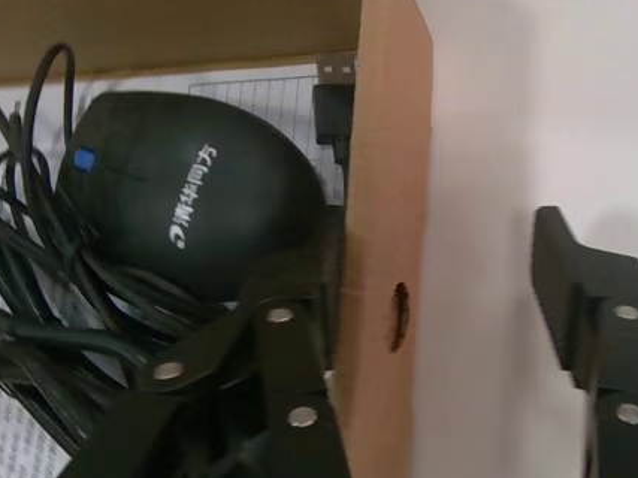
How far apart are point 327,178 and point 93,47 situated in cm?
9.8

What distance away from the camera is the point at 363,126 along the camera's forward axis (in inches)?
6.16

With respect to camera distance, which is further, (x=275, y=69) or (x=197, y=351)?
(x=275, y=69)

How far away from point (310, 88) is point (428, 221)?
6.0 cm

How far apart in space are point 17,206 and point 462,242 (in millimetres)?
151

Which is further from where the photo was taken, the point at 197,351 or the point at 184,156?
the point at 184,156

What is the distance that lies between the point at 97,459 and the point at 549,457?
0.470ft

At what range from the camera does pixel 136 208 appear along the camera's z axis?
7.72 inches

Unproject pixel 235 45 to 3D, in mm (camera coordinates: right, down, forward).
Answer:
(-27, -65, 222)

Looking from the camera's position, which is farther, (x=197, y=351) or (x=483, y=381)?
(x=483, y=381)

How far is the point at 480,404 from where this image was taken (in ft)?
0.652

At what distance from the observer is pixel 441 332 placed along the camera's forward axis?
205 millimetres

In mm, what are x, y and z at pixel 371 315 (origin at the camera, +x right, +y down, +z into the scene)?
(13, 19, 159)

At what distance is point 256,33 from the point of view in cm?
21.3

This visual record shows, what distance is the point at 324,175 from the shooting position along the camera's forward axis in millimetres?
214

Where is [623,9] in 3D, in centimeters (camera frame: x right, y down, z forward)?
(9.5, -7.2, 19.1)

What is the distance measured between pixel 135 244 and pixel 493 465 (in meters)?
0.126

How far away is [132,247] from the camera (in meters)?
0.198

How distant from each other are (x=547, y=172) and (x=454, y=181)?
3.0cm

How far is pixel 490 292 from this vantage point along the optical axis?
200mm

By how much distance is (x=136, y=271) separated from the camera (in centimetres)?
20.0
